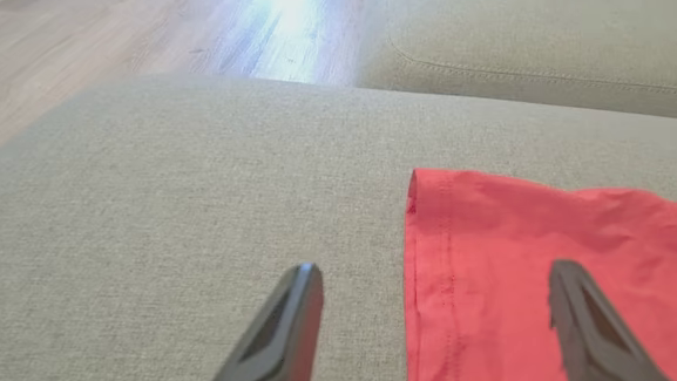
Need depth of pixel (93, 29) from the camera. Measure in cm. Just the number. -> 159.0
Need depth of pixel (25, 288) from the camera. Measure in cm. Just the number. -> 27.5
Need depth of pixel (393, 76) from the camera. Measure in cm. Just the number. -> 64.8
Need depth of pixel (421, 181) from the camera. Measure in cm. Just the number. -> 29.0
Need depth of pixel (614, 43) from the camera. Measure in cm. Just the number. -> 64.4
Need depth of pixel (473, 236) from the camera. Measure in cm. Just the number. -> 28.6
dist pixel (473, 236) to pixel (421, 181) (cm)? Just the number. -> 3.9
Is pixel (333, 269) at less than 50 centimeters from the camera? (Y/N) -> Y
